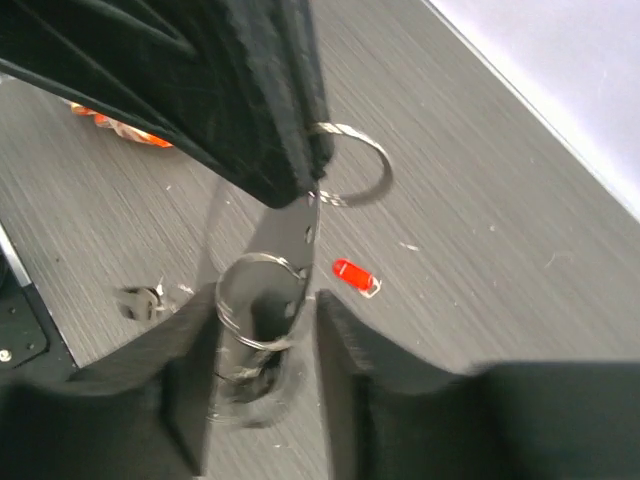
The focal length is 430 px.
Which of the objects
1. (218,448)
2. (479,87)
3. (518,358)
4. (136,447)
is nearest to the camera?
(136,447)

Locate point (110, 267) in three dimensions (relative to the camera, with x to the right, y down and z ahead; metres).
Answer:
(-0.215, 0.028, 0.423)

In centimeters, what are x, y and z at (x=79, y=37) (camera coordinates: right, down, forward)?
(-4.3, -3.6, 7.3)

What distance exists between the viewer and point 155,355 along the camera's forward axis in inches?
3.27

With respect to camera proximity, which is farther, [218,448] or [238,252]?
[238,252]

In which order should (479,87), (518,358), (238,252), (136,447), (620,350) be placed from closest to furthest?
(136,447)
(238,252)
(518,358)
(620,350)
(479,87)

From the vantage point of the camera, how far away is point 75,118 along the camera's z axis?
18.94 inches

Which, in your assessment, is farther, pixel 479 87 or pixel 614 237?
pixel 479 87

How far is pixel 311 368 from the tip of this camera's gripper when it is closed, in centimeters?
31.2

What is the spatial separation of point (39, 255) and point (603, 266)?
0.680m

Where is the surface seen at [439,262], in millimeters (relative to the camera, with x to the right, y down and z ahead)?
(141, 27, 535)

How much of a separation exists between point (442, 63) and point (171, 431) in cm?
72.0

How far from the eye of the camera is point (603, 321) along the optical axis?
0.565 metres

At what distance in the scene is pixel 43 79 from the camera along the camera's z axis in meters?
0.074

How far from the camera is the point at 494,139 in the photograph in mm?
648

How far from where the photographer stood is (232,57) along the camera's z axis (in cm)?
6.7

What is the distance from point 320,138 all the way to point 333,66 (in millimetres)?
586

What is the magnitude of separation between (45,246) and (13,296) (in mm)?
59

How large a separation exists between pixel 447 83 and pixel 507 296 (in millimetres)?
332

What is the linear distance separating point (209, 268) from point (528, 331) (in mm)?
376

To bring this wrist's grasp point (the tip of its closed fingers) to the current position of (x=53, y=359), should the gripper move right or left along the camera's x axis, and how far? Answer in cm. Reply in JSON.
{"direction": "left", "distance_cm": 22.8}

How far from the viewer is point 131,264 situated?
43.1 centimetres

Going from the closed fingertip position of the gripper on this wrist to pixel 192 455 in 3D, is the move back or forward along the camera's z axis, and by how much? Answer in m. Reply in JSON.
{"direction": "back", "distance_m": 0.054}

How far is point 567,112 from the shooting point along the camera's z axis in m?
0.690

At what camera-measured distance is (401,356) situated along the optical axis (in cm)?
8.9

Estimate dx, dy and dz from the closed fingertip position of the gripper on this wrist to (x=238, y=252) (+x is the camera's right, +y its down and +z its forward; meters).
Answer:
(-0.071, -0.006, 0.321)

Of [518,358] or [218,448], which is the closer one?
[218,448]
